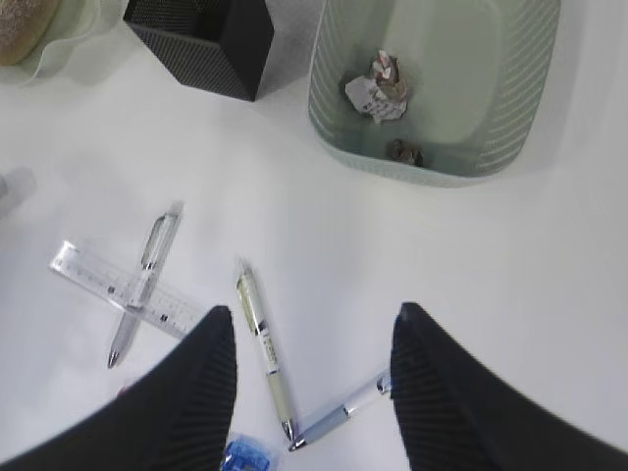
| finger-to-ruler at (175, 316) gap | 31.5 cm |
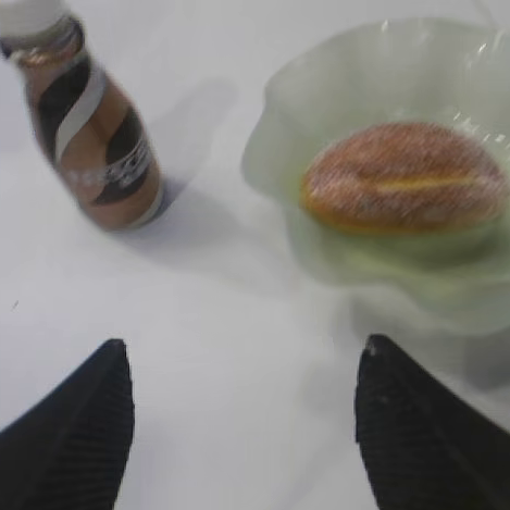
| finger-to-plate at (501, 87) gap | 30.2 cm |
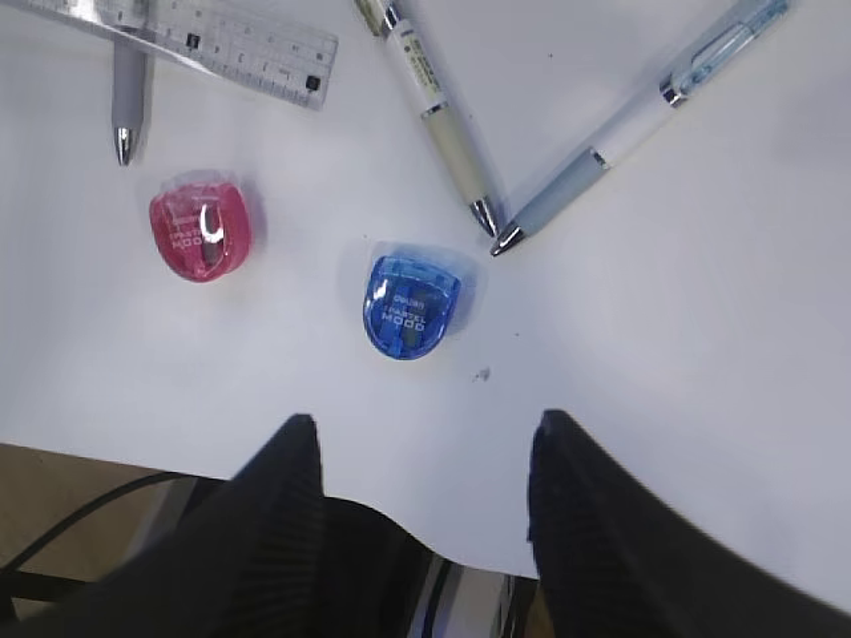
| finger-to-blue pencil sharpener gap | 14.4 cm |
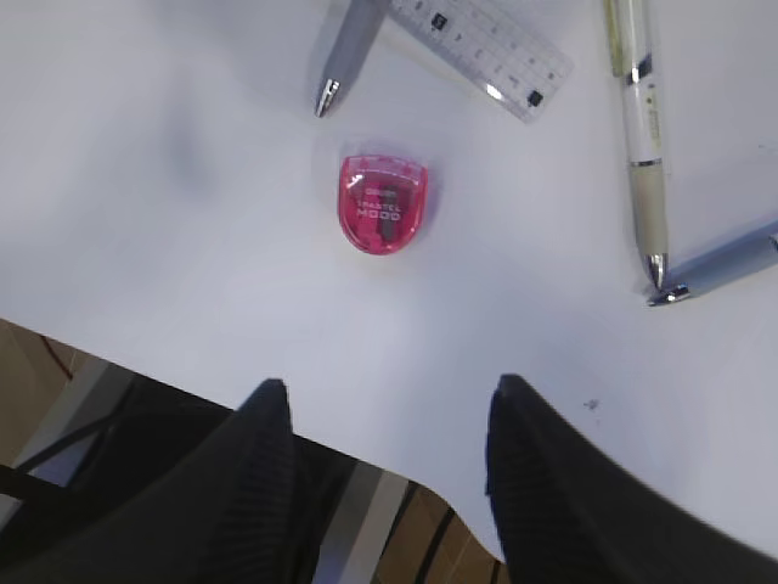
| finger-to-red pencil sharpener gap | 13.6 cm |
